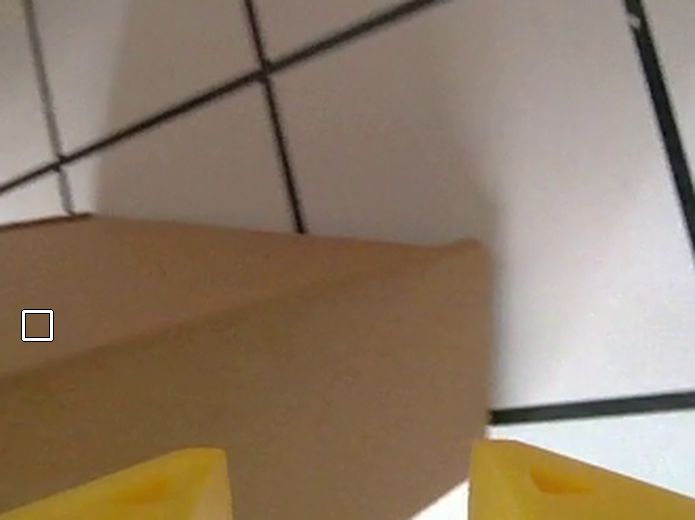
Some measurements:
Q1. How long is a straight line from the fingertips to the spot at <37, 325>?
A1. roughly 6.2 cm

